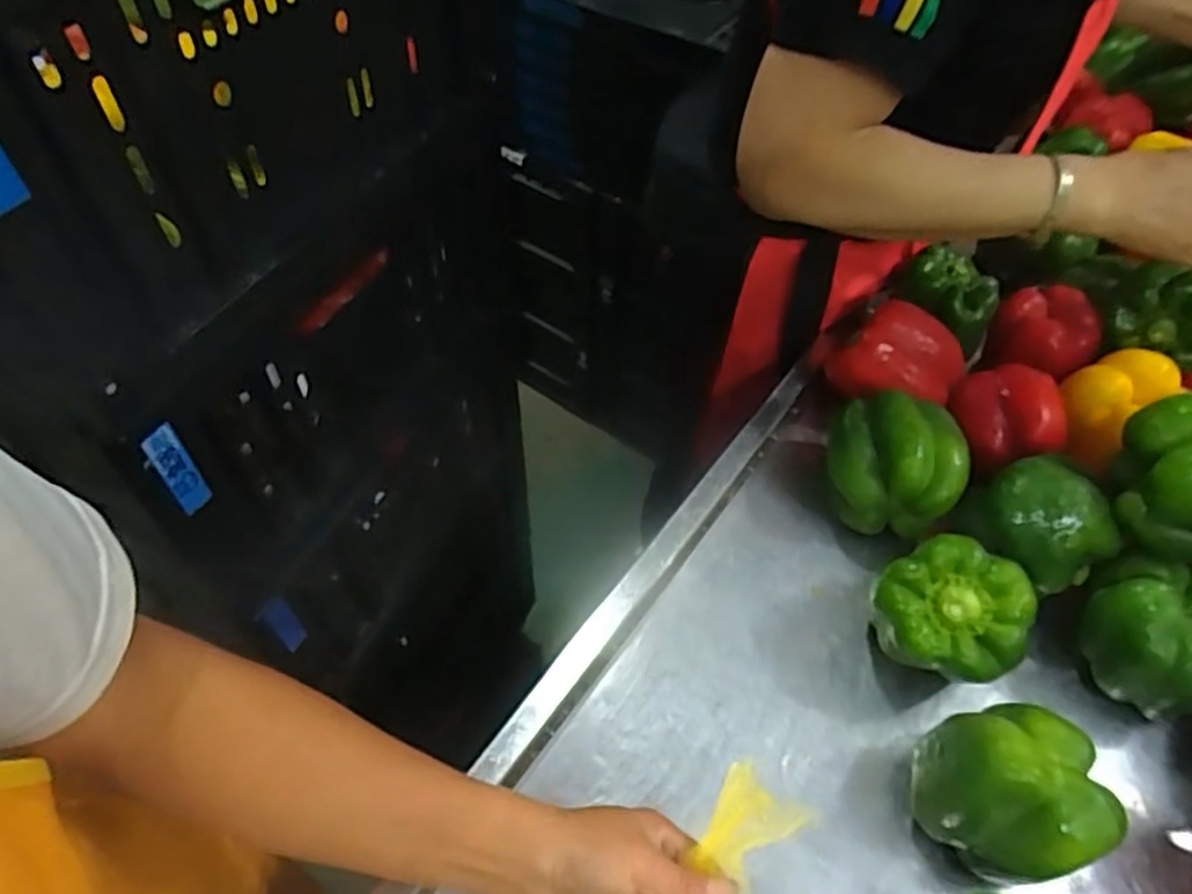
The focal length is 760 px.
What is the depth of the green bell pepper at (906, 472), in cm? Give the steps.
Edges: (897, 390), (897, 535)
Physical size ≈ 11.5 cm
Size in the image = 535 - 390 = 145 px
Depth = focal length × physical size / size in the image = 760 × 11.5 / 145 = 60.3 cm
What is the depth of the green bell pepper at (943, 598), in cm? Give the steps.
Edges: (870, 606), (1038, 606)
Physical size ≈ 11.4 cm
Size in the image = 1038 - 870 = 168 px
Depth = focal length × physical size / size in the image = 760 × 11.4 / 168 = 51.6 cm
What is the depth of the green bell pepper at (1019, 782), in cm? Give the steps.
Edges: (909, 805), (1123, 805)
Physical size ≈ 12.7 cm
Size in the image = 1123 - 909 = 214 px
Depth = focal length × physical size / size in the image = 760 × 12.7 / 214 = 45.1 cm
